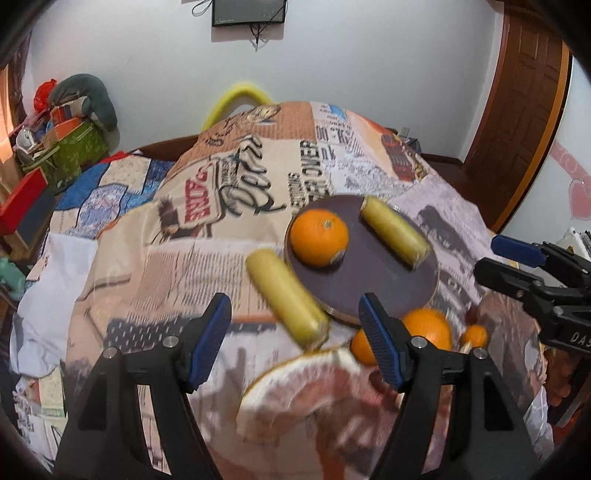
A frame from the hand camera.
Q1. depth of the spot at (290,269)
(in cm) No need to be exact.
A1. About 24 cm

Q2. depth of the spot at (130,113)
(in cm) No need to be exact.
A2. About 101 cm

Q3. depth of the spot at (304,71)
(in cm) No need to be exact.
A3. About 114 cm

